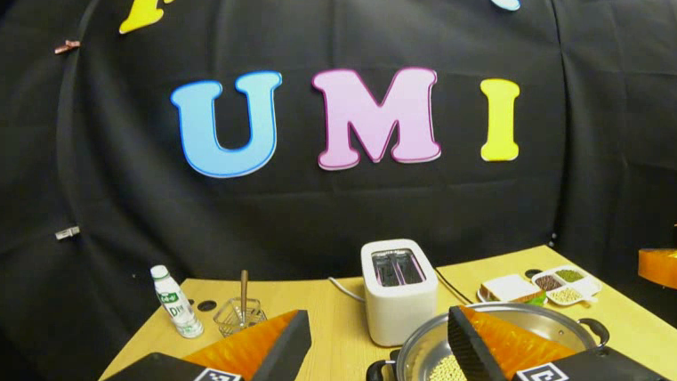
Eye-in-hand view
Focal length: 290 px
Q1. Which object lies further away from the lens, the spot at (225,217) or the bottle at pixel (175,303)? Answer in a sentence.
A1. Of the spot at (225,217) and the bottle at pixel (175,303), the one farther from the camera is the spot at (225,217).

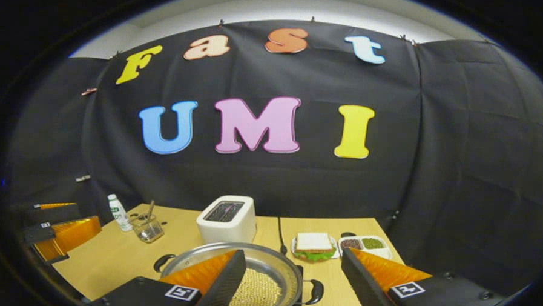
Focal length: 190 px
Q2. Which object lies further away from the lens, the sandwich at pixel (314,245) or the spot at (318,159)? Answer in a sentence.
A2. Of the sandwich at pixel (314,245) and the spot at (318,159), the one farther from the camera is the spot at (318,159).

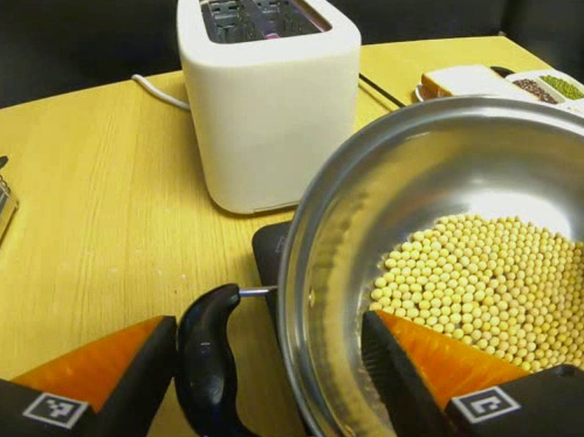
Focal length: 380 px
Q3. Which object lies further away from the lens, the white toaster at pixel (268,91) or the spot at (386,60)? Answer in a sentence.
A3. Of the white toaster at pixel (268,91) and the spot at (386,60), the one farther from the camera is the spot at (386,60).

